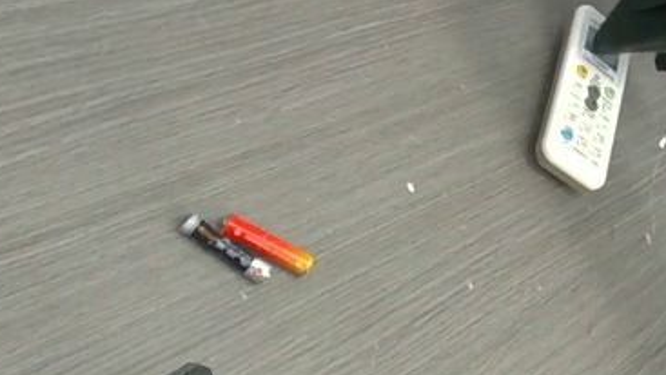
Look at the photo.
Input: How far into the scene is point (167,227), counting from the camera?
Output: 359 mm
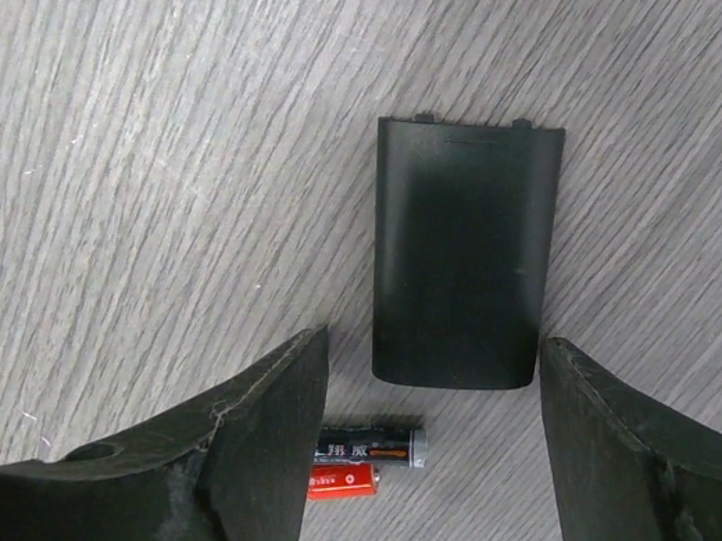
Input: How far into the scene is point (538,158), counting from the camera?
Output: 121 mm
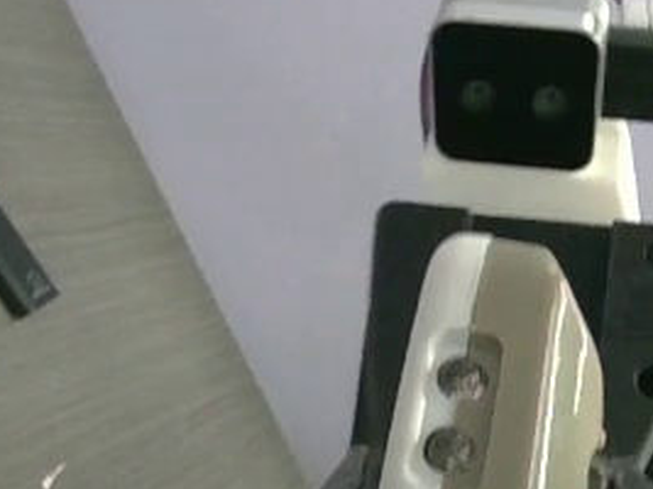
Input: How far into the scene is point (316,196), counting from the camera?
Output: 891 mm
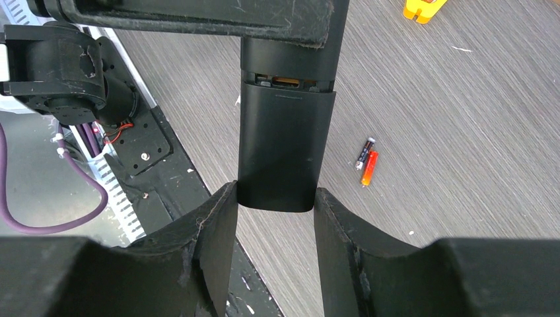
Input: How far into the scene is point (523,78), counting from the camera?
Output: 348 mm
